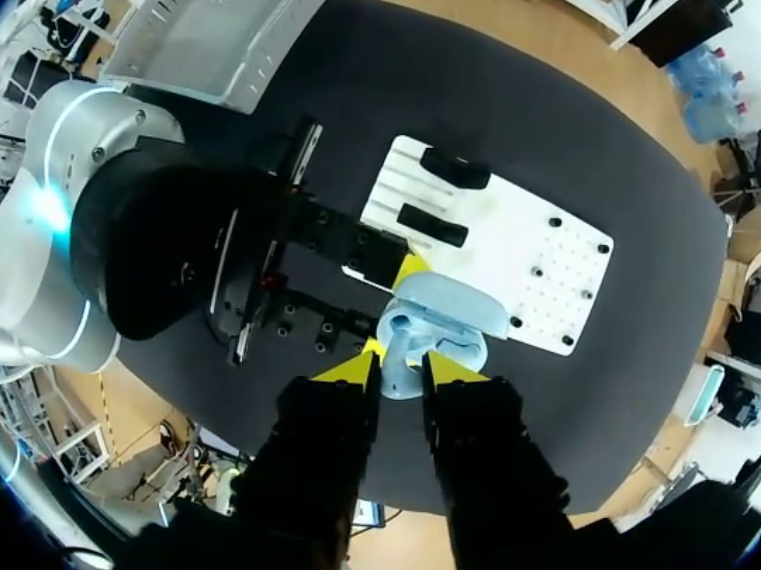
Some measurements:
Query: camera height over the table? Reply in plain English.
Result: The lens's height over the table is 31.1 centimetres.
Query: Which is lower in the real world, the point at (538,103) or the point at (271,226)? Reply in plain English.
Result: The one that's lower is the point at (538,103).
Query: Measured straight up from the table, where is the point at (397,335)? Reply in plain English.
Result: The point at (397,335) is 19.1 centimetres above the table.
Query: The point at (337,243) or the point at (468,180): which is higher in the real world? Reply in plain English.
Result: The one that's higher is the point at (337,243).
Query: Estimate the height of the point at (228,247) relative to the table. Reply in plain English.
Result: The point at (228,247) is 19.2 centimetres above the table.
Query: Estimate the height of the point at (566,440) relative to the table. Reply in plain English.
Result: Relative to the table, the height of the point at (566,440) is 0.0 centimetres.
